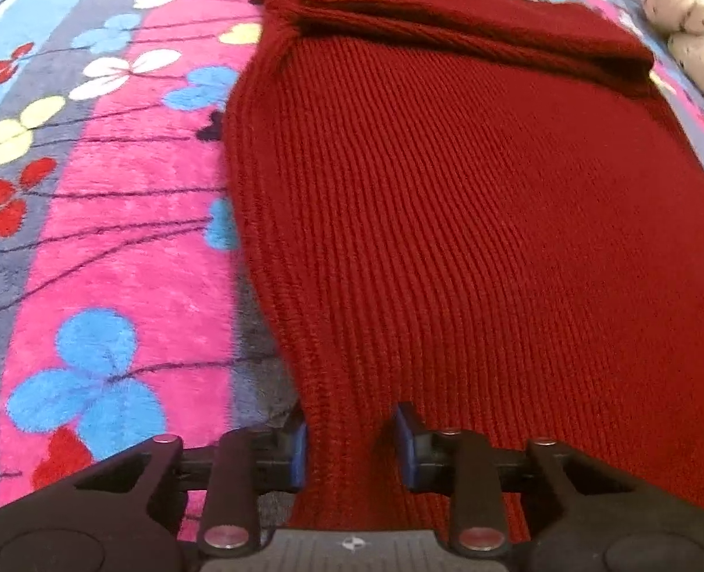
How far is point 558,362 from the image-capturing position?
0.631ft

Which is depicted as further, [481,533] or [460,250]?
[460,250]

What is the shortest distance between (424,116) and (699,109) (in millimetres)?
675

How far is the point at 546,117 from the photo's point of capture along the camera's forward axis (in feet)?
1.02

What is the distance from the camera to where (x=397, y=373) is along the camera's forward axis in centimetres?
17.3

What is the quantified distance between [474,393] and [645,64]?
0.46 meters

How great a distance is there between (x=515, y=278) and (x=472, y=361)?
0.06 meters

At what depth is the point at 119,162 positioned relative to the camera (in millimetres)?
220

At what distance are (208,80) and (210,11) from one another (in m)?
0.12

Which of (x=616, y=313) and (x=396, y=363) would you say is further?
(x=616, y=313)

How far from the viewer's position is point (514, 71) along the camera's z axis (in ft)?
1.11

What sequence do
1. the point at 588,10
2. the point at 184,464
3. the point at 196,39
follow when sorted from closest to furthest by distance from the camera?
the point at 184,464 → the point at 196,39 → the point at 588,10

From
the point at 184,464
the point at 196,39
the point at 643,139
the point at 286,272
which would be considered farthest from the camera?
the point at 643,139

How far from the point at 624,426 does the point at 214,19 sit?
427mm

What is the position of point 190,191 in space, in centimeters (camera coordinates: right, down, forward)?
(-8.7, -5.2, 21.9)

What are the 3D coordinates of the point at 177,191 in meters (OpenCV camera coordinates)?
(-0.094, -0.052, 0.217)

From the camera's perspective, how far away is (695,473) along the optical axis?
0.18 meters

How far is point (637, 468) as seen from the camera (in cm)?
17.4

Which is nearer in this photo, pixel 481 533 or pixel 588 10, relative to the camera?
pixel 481 533

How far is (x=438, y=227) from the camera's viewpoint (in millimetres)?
223

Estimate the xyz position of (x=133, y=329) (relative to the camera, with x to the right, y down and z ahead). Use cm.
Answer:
(-9.9, 1.9, 17.7)

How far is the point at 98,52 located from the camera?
27.1 centimetres

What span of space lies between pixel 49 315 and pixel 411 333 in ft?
0.56
